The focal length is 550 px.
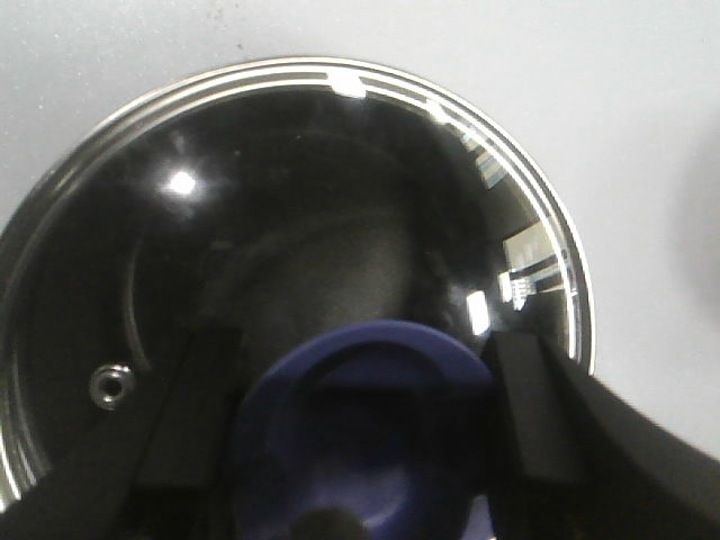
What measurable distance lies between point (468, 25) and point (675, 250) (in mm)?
154

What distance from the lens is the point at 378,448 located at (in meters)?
0.104

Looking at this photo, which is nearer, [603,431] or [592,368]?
[603,431]

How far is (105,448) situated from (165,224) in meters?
0.134

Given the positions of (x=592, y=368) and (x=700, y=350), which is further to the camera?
(x=700, y=350)

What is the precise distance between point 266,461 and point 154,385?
0.077ft

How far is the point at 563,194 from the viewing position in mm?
266

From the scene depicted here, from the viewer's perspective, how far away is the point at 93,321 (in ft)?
0.633

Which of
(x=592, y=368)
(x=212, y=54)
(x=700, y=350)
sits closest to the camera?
(x=592, y=368)

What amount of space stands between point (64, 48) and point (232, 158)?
3.24 inches

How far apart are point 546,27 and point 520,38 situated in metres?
0.014

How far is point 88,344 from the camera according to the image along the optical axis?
19.1cm

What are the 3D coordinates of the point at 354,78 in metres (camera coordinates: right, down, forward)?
(-0.002, -0.056, 0.184)

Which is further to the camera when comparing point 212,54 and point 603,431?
point 212,54

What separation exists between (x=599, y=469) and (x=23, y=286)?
164 mm

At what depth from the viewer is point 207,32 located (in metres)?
0.226

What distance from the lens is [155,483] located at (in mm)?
75

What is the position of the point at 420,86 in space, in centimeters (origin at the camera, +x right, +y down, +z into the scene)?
(2.0, -5.5, 19.0)

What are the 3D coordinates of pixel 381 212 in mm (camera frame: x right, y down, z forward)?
(9, -13, 223)

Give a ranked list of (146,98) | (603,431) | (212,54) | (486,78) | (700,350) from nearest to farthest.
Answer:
(603,431) → (146,98) → (212,54) → (486,78) → (700,350)

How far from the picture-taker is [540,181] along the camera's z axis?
0.203 metres

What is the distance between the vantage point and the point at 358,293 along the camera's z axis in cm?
22.2

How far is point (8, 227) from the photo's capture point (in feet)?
0.540
